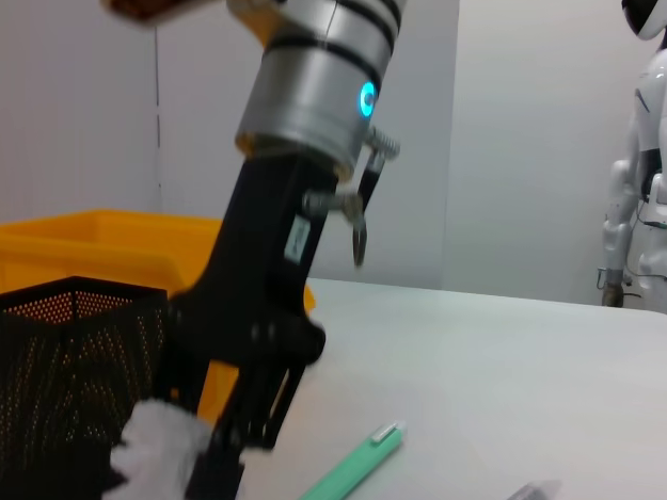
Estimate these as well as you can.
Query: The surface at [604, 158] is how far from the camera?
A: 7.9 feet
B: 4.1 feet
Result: A
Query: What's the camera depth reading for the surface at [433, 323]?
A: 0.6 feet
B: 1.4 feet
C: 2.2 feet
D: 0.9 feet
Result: C
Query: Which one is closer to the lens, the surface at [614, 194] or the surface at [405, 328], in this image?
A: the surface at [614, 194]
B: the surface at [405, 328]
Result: B
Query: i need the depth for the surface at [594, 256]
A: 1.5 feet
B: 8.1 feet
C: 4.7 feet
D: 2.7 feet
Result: B
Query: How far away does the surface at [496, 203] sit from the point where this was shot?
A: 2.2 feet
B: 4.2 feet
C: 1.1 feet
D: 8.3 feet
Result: D
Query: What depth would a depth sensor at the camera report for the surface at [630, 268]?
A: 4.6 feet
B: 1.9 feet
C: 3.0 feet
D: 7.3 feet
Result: D
